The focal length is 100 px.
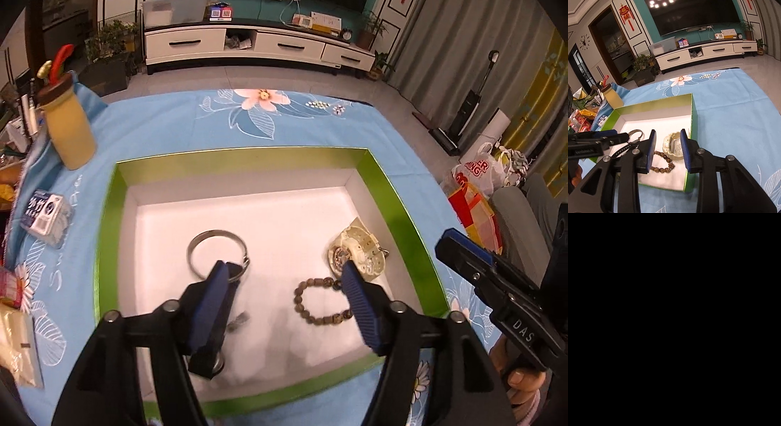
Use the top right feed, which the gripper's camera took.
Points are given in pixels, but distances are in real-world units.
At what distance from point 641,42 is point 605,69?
1299 millimetres

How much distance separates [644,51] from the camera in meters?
1.82

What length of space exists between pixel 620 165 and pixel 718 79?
417 millimetres

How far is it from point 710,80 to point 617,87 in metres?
0.49

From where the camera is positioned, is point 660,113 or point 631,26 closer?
point 660,113

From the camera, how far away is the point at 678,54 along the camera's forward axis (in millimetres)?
1580

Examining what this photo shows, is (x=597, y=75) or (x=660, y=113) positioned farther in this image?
(x=597, y=75)

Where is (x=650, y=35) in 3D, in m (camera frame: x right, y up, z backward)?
(-0.469, 1.413, -1.614)

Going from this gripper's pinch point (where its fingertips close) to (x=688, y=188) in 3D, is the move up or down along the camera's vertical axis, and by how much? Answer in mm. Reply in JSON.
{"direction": "down", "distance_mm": 80}

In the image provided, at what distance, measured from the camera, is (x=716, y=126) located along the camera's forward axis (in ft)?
0.75

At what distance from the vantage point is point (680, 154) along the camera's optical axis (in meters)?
0.18

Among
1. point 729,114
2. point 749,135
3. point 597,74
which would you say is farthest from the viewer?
point 597,74

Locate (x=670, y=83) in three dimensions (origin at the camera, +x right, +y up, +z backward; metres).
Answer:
(-0.018, 0.110, -0.477)

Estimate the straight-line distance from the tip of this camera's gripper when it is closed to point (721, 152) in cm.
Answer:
12.9

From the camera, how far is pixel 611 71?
217.6 centimetres

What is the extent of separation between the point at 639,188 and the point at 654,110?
21.6 cm

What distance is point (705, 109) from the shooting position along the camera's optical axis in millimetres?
284

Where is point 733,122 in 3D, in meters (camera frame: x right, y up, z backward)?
(0.146, -0.040, -0.219)

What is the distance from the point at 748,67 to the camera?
3.970 ft

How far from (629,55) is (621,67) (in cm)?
81.0

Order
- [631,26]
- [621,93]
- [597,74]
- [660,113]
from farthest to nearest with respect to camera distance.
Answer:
[597,74] → [631,26] → [621,93] → [660,113]

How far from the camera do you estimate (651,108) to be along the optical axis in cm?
28.7

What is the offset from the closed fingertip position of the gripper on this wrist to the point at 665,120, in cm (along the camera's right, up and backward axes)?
(-2.1, -0.4, -17.1)

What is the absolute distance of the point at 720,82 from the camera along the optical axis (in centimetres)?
36.1

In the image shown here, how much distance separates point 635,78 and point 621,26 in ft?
4.22

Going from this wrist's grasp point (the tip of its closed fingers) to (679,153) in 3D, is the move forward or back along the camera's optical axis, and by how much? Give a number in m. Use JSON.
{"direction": "forward", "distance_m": 0.056}
